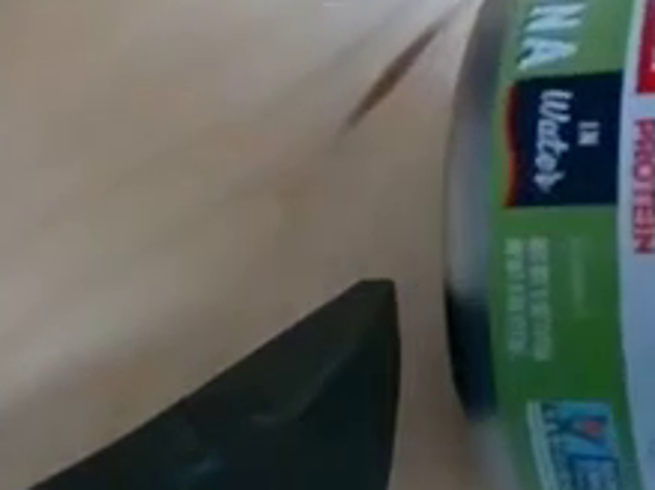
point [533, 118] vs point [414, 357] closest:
point [533, 118]
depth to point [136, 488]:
2.7 in
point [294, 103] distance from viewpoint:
5.1 in
